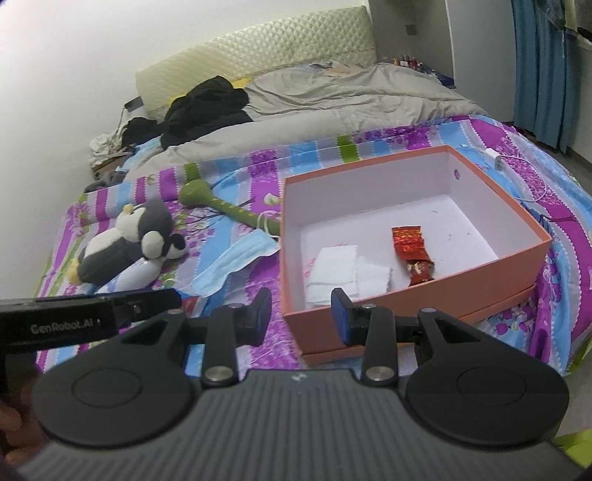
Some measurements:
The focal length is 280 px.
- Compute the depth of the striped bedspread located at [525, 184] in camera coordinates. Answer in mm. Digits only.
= 462
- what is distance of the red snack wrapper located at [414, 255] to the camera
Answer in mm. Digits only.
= 410
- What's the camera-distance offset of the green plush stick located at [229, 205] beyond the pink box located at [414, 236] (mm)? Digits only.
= 206
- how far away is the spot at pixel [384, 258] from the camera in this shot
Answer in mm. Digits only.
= 450
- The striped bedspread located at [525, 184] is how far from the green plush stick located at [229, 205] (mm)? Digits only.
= 706
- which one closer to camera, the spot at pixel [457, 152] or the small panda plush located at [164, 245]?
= spot at pixel [457, 152]
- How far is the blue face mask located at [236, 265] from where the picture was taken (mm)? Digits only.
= 492
